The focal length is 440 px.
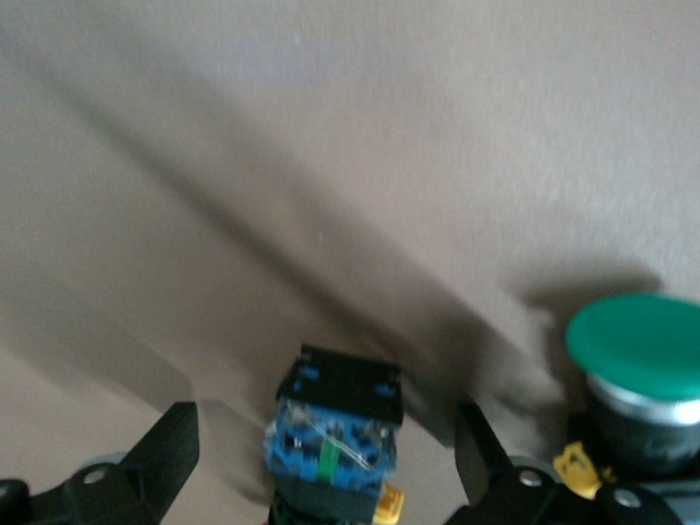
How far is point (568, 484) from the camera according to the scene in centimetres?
11.8

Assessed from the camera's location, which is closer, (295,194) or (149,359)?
(295,194)

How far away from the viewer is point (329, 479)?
4.50 inches

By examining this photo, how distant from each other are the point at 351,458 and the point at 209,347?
5.9 centimetres

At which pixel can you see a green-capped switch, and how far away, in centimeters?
[646, 351], 10.1 centimeters

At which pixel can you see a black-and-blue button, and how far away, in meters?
(335, 436), 0.111 meters

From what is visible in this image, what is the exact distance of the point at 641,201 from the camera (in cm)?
11.0

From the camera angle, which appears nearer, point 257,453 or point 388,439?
point 388,439

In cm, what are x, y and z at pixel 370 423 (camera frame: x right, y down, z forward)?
(0.5, 4.1, 11.0)

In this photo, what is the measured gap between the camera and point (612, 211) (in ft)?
0.366

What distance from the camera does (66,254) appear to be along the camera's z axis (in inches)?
5.32

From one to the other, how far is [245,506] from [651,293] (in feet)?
0.508

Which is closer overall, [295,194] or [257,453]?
[295,194]

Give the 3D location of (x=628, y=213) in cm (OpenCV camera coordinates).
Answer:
(7.2, -1.3, 11.1)

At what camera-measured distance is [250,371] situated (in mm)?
142

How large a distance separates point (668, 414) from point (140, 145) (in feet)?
0.486

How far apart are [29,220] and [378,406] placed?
11.7cm

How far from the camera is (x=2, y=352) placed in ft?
0.495

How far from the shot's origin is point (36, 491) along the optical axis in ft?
0.570
